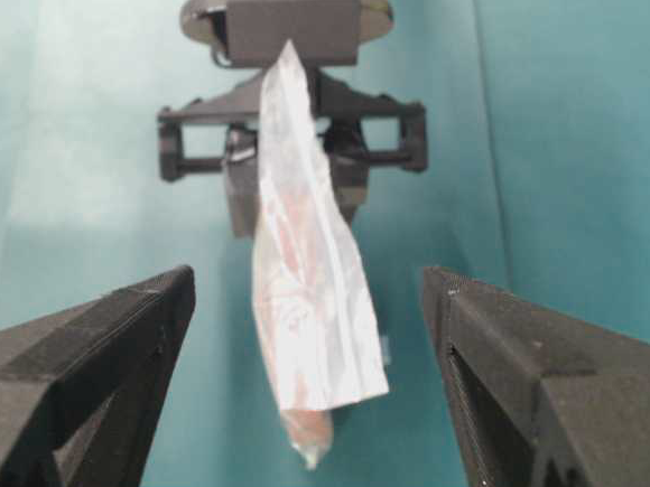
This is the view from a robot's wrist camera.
Quick sanity check: the spot at 350,474 more than 490 mm out from the camera? Yes or no?
No.
Quick one: depth of the spot at 609,92 (mm)? Just the number.
426
I need to know if the spot at 272,270 is closer than 450 mm to the camera. Yes or no?
Yes.
